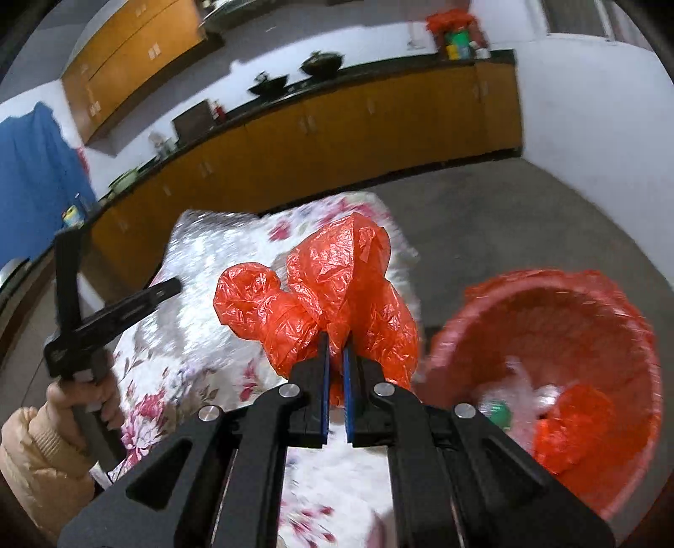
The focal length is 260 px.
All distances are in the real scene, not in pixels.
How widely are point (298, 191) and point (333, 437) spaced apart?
1.679 metres

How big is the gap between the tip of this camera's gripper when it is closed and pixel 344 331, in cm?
2.4

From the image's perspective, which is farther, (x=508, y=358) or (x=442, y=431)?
(x=508, y=358)

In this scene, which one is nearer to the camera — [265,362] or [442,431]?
[442,431]

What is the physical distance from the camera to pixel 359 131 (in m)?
1.439

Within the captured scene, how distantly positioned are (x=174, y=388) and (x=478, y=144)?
6.523 feet

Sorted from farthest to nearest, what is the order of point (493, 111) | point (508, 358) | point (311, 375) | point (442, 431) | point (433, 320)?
point (493, 111) → point (433, 320) → point (508, 358) → point (311, 375) → point (442, 431)

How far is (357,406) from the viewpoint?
0.072m

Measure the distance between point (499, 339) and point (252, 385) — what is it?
0.272 meters

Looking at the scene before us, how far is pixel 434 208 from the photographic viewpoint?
1303 millimetres

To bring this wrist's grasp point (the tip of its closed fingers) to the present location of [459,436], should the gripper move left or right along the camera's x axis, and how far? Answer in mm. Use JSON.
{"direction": "right", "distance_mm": 32}

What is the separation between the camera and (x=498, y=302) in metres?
0.228

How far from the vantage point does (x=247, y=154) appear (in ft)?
4.920

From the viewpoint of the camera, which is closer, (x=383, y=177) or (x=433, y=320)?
(x=433, y=320)

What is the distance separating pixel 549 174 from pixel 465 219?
90.0 cm

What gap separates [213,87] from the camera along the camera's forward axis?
61.71 inches

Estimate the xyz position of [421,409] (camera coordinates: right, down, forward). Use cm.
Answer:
(2.5, 4.0, 6.6)

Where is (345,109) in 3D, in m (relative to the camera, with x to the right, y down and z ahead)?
(0.054, -0.987, 1.346)

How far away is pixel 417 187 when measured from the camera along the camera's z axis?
1530 mm

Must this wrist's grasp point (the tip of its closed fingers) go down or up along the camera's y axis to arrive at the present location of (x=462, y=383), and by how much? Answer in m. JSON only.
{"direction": "down", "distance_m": 0.070}

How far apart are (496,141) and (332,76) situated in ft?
4.044

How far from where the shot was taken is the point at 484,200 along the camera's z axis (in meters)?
1.214

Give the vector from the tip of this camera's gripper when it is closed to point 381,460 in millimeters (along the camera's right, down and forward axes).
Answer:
(33, 102, 26)

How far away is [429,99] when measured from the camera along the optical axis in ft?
4.199

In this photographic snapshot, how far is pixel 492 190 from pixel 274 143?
1.361 metres

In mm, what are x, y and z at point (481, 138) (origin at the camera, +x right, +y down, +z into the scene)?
(1007, -934, 1422)

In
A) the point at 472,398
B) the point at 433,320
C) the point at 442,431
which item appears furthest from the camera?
the point at 433,320
